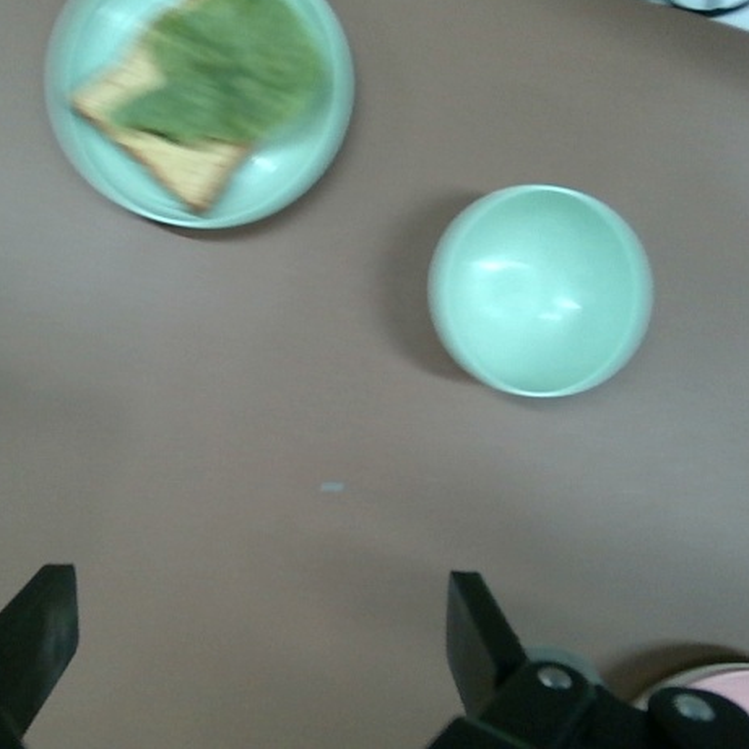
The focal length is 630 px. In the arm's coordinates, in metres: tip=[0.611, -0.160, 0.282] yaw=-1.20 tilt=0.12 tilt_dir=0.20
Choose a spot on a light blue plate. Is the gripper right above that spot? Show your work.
Light blue plate: pixel (111, 8)
Spot straight below the gripper: (280, 466)
Error right in the image ≈ -0.115 m
Error up in the image ≈ 0.326 m
Image right, in the arm's axes = (cos(yaw), sin(yaw)) = (cos(-1.20), sin(-1.20)) = (0.362, -0.932)
Image up, in the arm's axes = (-sin(yaw), cos(yaw)) = (0.932, 0.362)
Move = error right × image right + error up × image up = -0.115 × (0.362, -0.932) + 0.326 × (0.932, 0.362) = (0.262, 0.225) m
Goal = tip + move = (0.611, -0.160) + (0.262, 0.225) = (0.873, 0.065) m
Distance to move = √(0.262² + 0.225²) = 0.345 m
Lined up (within 0.02 m)? 0.345 ≥ 0.02, so no
